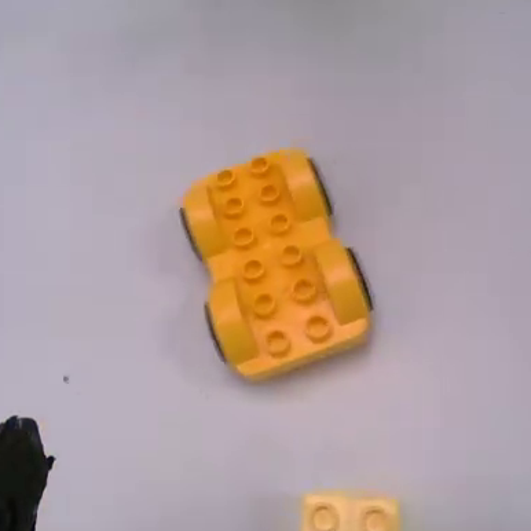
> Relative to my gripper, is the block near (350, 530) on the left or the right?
right
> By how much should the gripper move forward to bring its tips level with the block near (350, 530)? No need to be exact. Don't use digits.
forty-two millimetres
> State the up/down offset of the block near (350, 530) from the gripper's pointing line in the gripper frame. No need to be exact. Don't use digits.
down by seventy-seven millimetres
